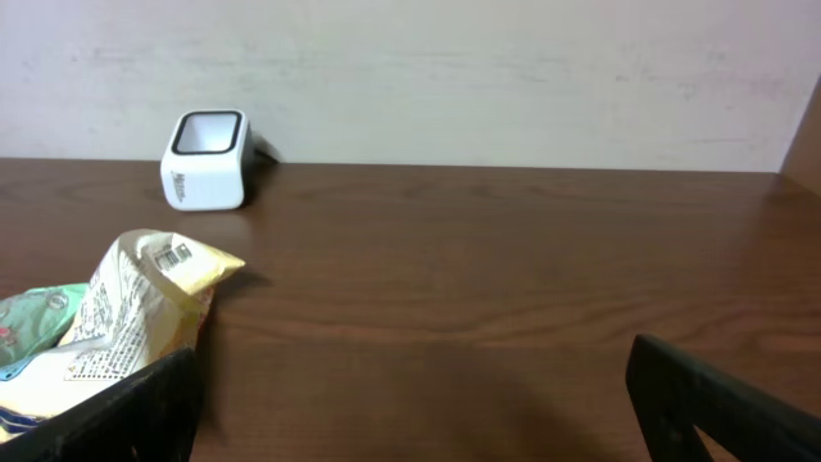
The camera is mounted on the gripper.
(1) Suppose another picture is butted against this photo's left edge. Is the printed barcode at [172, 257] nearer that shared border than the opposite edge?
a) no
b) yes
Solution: b) yes
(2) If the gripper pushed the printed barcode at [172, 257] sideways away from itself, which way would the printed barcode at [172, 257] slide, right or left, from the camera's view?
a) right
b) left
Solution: b) left
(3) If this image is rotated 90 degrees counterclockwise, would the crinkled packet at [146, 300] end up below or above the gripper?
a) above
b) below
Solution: b) below
